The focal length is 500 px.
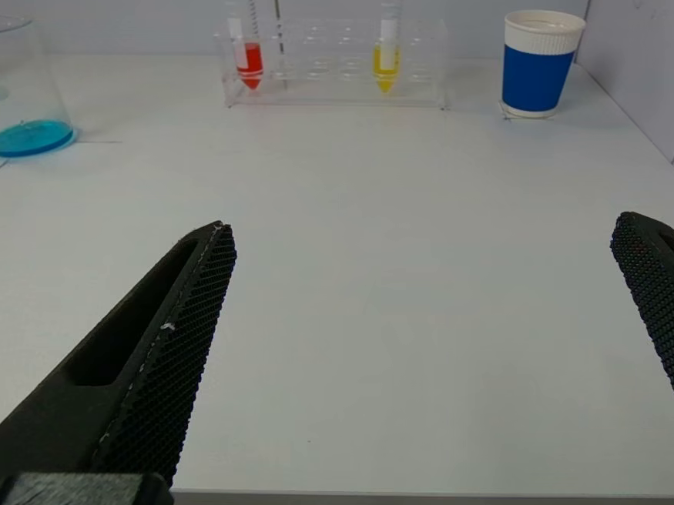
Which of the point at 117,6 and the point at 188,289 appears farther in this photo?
the point at 117,6

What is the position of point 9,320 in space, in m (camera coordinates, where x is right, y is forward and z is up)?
(-0.188, 0.308, -0.040)

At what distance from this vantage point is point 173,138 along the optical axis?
494 mm

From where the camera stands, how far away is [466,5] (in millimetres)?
626

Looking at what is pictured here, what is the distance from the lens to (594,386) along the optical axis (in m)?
0.245

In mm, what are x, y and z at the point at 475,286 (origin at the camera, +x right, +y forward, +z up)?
(88, 309, -22)

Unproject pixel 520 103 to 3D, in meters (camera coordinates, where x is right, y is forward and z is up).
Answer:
(0.188, 0.498, 0.153)

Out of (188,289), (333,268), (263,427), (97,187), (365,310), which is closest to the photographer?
(188,289)

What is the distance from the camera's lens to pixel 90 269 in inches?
13.46

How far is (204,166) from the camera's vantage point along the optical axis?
1.459ft

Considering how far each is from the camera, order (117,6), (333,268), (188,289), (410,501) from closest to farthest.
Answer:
(188,289)
(410,501)
(333,268)
(117,6)

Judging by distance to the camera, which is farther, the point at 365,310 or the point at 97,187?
the point at 97,187

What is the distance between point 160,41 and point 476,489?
0.686m

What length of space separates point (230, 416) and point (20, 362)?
0.404 feet

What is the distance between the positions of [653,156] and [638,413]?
29.9 centimetres

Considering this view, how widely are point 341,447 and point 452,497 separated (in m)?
0.054

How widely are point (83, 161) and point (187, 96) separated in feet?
0.516

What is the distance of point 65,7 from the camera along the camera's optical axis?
0.678 metres

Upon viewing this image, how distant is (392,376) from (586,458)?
9.9 centimetres

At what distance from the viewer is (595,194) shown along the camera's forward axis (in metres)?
0.387

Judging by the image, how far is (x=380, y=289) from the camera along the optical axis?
31.1 cm

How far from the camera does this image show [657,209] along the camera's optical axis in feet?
1.204

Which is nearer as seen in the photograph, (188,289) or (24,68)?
(188,289)
